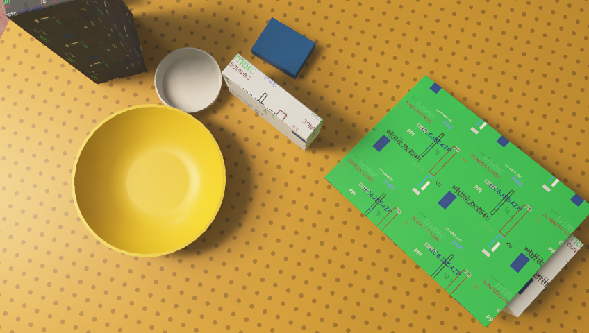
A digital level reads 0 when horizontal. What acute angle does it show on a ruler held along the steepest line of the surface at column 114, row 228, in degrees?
48°
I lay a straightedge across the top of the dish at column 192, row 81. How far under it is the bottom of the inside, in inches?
0.6 inches
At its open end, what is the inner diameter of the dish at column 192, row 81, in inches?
2.8 inches
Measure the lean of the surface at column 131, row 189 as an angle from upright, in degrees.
90°
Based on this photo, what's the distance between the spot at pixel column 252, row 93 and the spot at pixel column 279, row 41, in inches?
3.8 inches
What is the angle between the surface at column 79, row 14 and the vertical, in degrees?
0°
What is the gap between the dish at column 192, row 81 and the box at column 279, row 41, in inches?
1.6 inches
